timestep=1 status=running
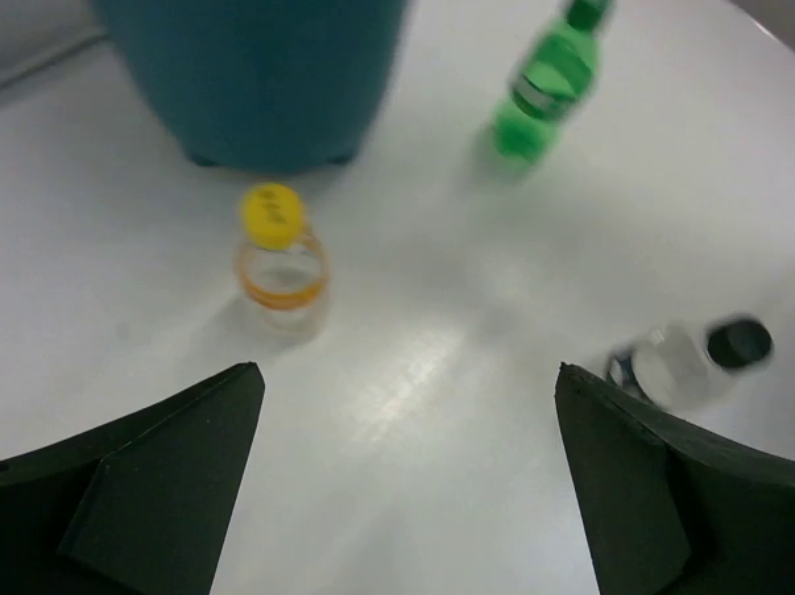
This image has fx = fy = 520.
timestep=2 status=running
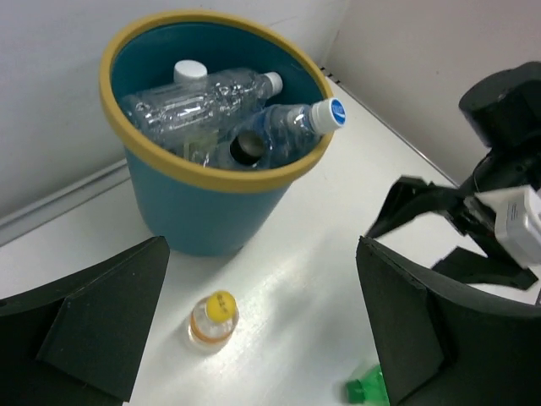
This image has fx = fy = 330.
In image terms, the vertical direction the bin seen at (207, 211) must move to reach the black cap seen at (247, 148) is up.
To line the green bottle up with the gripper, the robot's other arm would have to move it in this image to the left.
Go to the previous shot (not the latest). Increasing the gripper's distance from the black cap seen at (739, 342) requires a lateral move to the left.
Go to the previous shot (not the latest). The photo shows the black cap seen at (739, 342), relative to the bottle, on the right.
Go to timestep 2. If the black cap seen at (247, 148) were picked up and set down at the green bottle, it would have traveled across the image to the right.
